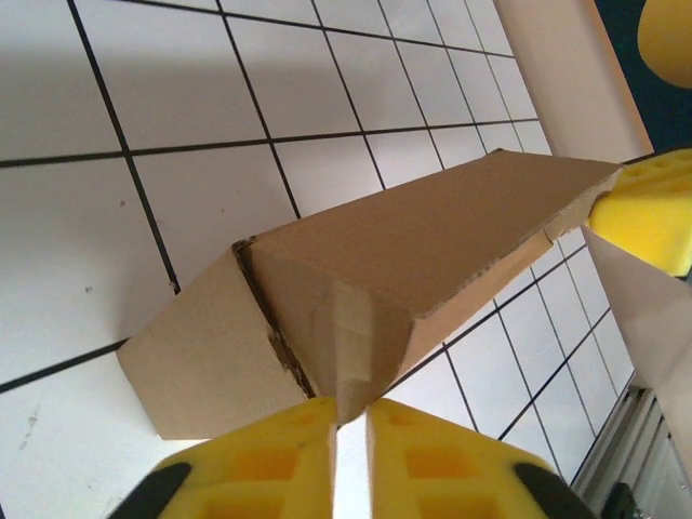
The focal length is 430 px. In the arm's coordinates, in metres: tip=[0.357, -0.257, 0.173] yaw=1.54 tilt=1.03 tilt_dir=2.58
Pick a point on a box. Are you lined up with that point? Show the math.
Box: pixel (328, 303)
Where the gripper would land if lowered straight down: (140, 421)
Gap right in the image ≈ -0.010 m, ignoring height (the point only appears right of the landing spot because of the viewpoint)
Gap up in the image ≈ 0.023 m
Image right, in the arm's axes = (cos(yaw), sin(yaw)) = (cos(1.54), sin(1.54)) = (0.031, 1.000)
Image up, in the arm's axes = (-sin(yaw), cos(yaw)) = (-1.000, 0.031)
Move = gap right × image right + gap up × image up = -0.010 × (0.031, 1.000) + 0.023 × (-1.000, 0.031) = (-0.023, -0.009) m
Target = tip + move = (0.357, -0.257) + (-0.023, -0.009) = (0.334, -0.266) m
Distance to move = √((-0.023)² + (-0.009)²) = 0.025 m
Lined up (within 0.02 m)? 0.025 ≥ 0.02, so no
